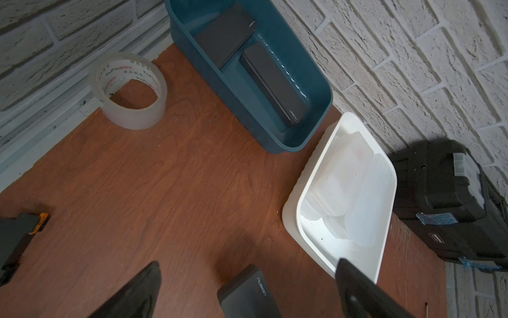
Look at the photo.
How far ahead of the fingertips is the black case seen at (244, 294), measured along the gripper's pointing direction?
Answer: 87 mm
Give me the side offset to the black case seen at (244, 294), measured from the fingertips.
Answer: 8 mm left
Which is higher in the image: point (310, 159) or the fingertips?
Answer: point (310, 159)
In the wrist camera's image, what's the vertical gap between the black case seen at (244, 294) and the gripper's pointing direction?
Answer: 184 mm down
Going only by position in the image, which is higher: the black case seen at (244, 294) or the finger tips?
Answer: the finger tips
